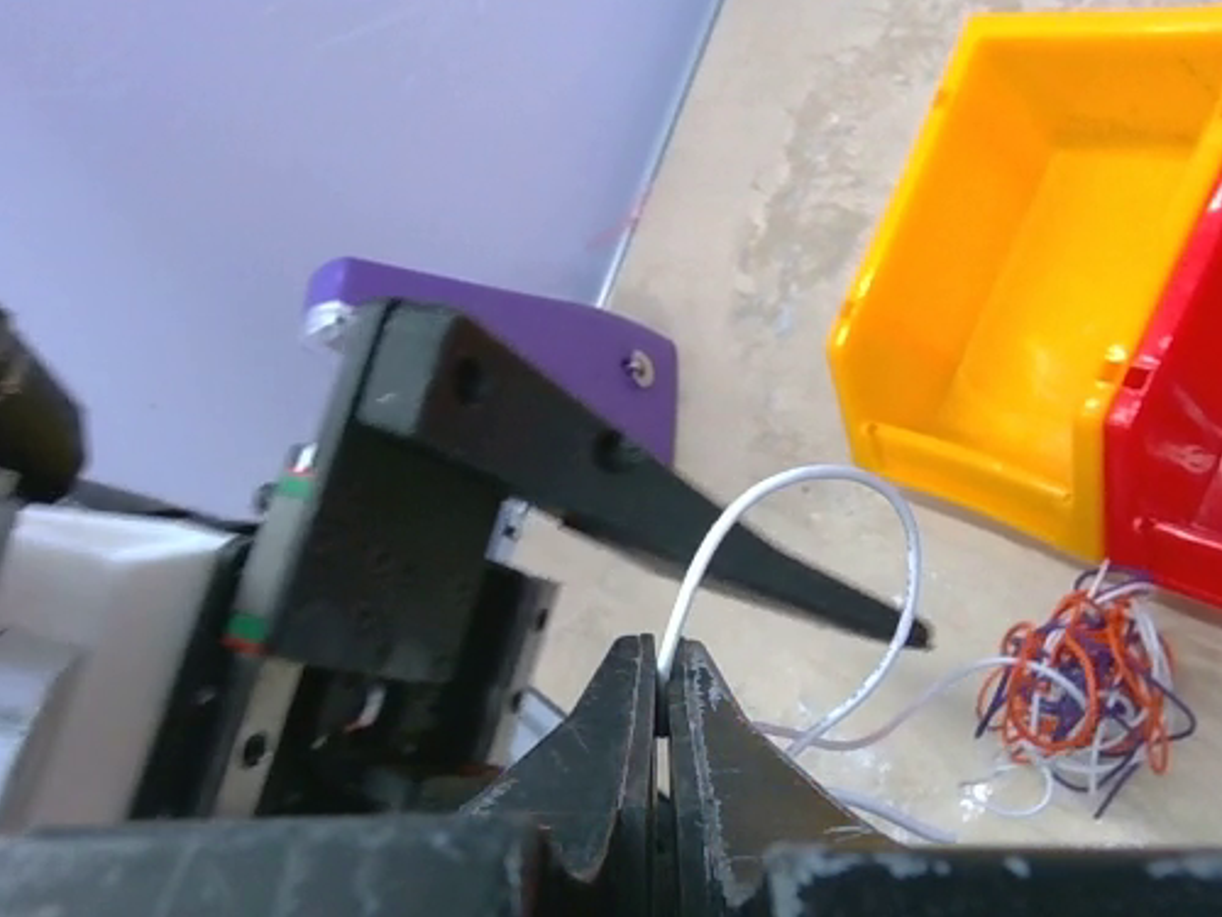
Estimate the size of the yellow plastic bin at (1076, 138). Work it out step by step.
Actual span ≈ 18.0 cm
Edges: (947, 498), (1118, 14)
Span in pixels = √((1118 - 947)² + (498 - 14)²) = 513 px
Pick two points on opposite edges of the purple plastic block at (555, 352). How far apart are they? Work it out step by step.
Actual span ≈ 19.8 cm
Edges: (336, 259), (675, 403)
Span in pixels = √((675 - 336)² + (403 - 259)²) = 368 px
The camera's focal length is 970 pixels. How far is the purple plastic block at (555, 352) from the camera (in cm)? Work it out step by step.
Depth = focal length · actual span / span in pixels = 970 · 19.8 / 368 = 52.2 cm
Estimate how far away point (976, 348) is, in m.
0.426
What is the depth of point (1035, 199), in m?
0.420
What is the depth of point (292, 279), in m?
0.560
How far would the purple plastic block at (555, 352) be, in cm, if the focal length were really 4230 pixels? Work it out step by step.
Depth = focal length · actual span / span in pixels = 4230 · 19.8 / 368 = 227.6 cm
